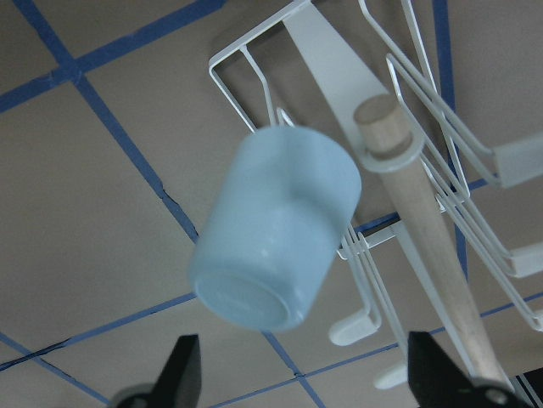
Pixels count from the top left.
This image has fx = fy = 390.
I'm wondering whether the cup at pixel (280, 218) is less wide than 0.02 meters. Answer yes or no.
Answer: No.
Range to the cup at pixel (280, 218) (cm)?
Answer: Around 13.4 centimeters.
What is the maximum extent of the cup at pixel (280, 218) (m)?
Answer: Around 0.077 meters.
